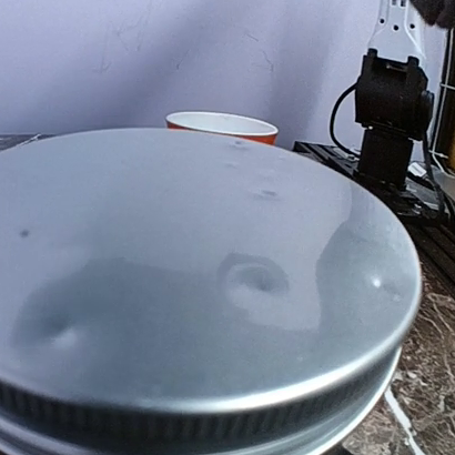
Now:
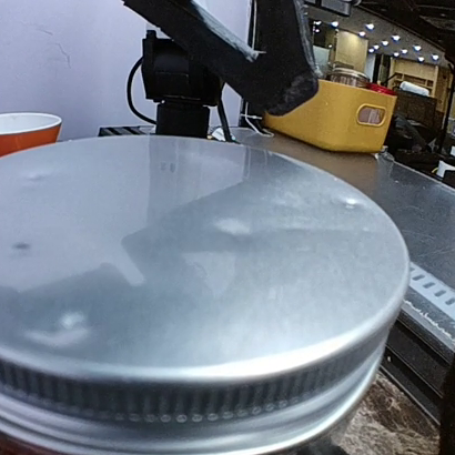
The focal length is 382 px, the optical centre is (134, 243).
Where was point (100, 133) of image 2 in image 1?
[295, 148]
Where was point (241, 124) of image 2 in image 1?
[426, 160]
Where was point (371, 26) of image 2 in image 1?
out of view
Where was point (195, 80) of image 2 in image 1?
[407, 112]
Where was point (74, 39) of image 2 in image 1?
[279, 49]
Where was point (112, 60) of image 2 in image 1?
[314, 75]
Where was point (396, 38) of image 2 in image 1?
out of view
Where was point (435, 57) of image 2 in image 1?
out of view
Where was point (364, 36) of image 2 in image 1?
out of view
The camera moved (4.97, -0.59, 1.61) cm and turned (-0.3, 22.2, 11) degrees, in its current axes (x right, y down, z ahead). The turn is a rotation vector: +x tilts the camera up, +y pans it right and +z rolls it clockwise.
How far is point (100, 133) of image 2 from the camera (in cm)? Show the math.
Match in image 1: (295, 148)
Lens distortion: too large to triangulate
Depth by eye: about 60.0 cm
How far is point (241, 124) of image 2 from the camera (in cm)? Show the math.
Match in image 1: (426, 160)
Lens distortion: too large to triangulate
Depth by eye: about 69.2 cm
